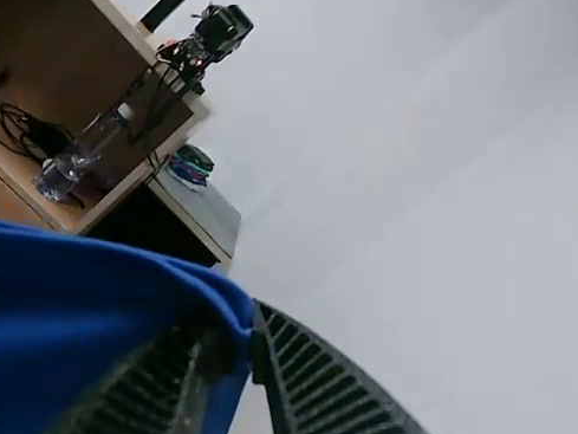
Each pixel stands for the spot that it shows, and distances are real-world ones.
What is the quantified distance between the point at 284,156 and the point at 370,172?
27.6 cm

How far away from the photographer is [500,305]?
2.566 ft

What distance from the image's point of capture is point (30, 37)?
37.11 inches

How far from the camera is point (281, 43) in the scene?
1.442 m

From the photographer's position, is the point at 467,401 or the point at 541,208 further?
the point at 541,208

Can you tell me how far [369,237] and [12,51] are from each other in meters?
0.754

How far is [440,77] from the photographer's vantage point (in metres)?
1.457

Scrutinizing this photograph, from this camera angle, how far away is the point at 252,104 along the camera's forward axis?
1.467 metres

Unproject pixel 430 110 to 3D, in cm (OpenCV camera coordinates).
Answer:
(35.4, -26.5, 135.6)

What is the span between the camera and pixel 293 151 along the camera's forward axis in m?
1.482

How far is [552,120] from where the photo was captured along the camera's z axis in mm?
1040

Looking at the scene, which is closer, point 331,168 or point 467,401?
point 467,401

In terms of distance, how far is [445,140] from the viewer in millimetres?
1217

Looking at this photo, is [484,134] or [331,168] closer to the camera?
[484,134]

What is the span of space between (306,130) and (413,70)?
1.063ft

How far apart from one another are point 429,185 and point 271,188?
504 mm

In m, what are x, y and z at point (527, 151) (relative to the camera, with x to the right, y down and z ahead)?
(0.444, -0.121, 1.014)
